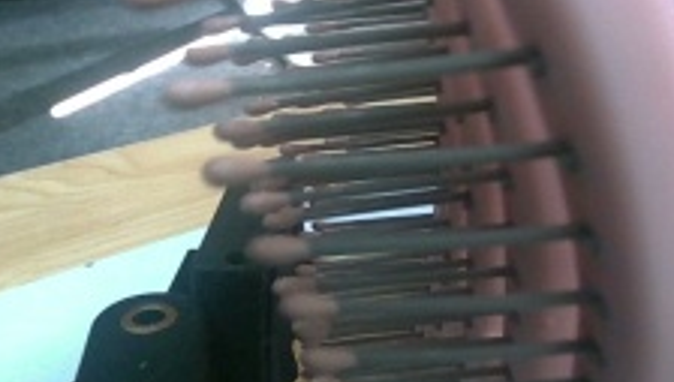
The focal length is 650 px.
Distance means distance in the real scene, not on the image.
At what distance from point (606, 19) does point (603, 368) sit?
32 mm

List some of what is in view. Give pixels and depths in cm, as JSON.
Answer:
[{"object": "pink hairbrush", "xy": [585, 133], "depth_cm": 5.1}]

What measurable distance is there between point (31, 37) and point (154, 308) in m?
1.648

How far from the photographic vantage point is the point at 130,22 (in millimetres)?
1631

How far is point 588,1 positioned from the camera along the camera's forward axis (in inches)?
1.88

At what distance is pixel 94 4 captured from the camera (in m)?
1.666

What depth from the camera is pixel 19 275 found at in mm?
295

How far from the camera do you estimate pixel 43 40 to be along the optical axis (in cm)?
152.4

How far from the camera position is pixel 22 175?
1.140ft

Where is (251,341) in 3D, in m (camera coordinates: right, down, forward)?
(-0.011, 0.019, 0.082)

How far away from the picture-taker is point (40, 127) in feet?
4.264

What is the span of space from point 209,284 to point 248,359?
0.035ft

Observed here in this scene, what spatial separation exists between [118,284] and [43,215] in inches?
3.10

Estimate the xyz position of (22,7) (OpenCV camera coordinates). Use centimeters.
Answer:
(-78.3, -45.8, 161.2)

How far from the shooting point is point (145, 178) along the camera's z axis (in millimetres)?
354
